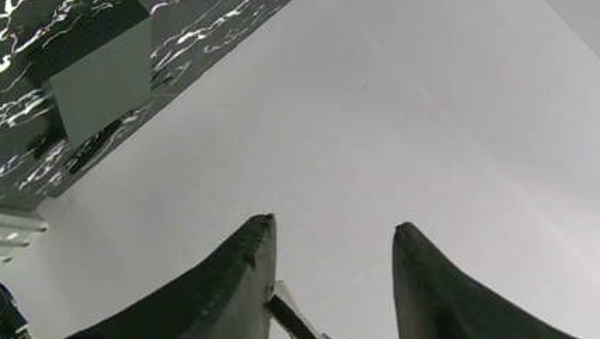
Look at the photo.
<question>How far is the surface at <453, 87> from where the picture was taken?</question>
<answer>0.862 metres</answer>
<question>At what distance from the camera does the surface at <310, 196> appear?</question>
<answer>0.834 metres</answer>
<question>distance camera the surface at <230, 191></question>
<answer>0.833 metres</answer>
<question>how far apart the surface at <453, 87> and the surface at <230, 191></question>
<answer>0.349 metres</answer>
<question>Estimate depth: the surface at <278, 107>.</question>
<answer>0.851 metres</answer>
